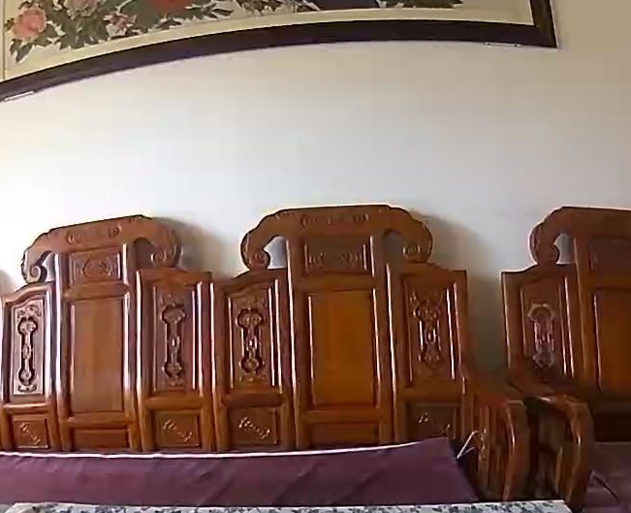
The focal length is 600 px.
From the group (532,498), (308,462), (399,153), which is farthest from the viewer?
(399,153)

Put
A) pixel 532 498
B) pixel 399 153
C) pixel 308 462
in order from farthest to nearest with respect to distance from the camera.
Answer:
pixel 399 153, pixel 308 462, pixel 532 498

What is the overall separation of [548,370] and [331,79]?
3.373 ft

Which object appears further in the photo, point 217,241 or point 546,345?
point 217,241

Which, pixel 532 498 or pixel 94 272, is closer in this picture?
pixel 532 498

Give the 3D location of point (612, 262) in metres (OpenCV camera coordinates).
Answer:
(0.861, -0.032, 1.604)

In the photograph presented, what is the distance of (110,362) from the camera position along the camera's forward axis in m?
1.664

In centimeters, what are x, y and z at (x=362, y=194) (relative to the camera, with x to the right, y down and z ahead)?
(13.3, -18.2, 172.0)

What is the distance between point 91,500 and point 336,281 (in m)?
0.868

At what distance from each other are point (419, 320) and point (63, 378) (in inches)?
41.75

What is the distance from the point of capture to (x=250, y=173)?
1745mm

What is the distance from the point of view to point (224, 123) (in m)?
1.750

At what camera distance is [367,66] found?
1.719 meters

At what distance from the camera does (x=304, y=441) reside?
156.6 cm

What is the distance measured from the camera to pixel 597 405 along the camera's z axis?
1518mm

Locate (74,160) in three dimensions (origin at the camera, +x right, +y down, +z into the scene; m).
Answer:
(-0.744, -0.338, 1.785)

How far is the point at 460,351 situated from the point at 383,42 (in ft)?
3.043

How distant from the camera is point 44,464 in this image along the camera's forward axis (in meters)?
1.475

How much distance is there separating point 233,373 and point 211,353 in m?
0.085

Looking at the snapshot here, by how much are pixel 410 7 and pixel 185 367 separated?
49.73 inches

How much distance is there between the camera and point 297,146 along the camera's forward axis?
173.5 centimetres

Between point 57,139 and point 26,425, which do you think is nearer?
point 26,425

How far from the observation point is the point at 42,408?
1649mm
